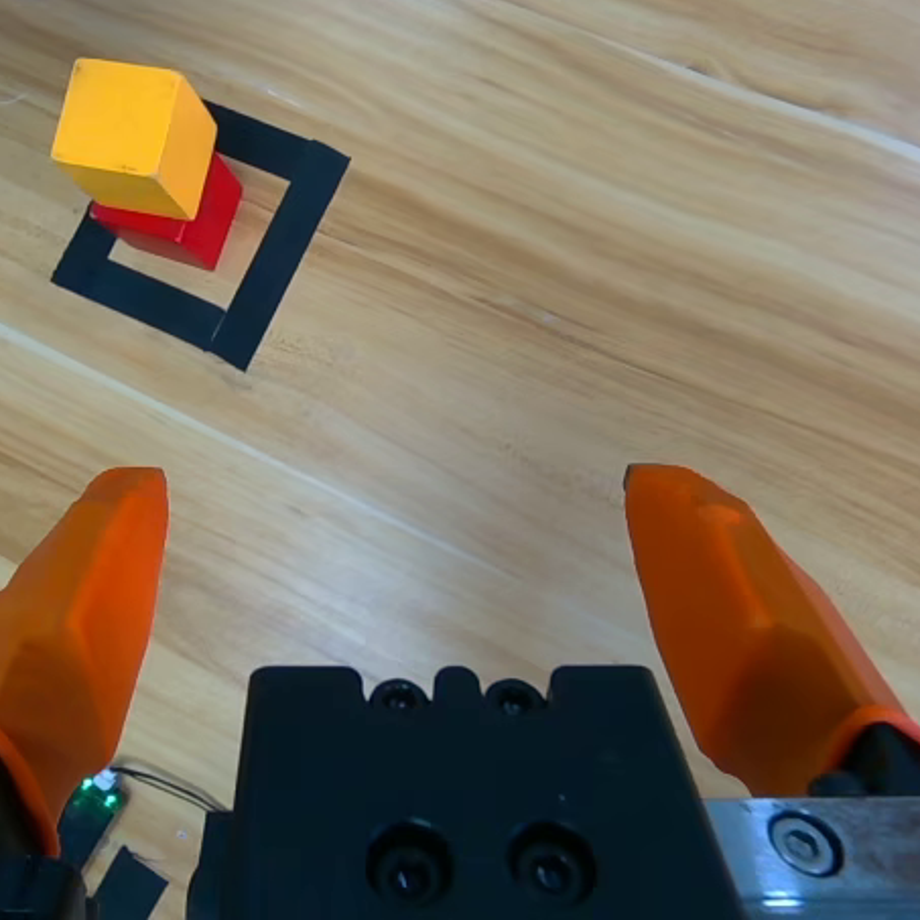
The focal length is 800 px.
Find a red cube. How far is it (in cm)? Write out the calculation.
Pixel: (187, 240)
Endpoints: (132, 245), (240, 199)
Size in the image = sqrt((240 - 132)**2 + (245 - 199)**2) = 117 px
Actual size ~ 4.9 cm
Depth = focal length * actual size / size in the image = 800 * 4.9 / 117 = 33.5 cm
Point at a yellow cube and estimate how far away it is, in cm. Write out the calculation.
Pixel: (137, 133)
Endpoints: (60, 118), (211, 156)
Size in the image = sqrt((211 - 60)**2 + (156 - 118)**2) = 156 px
Actual size ~ 5.3 cm
Depth = focal length * actual size / size in the image = 800 * 5.3 / 156 = 27.2 cm
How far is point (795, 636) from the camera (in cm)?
9.9
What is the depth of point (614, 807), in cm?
6.9
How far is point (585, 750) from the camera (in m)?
0.075
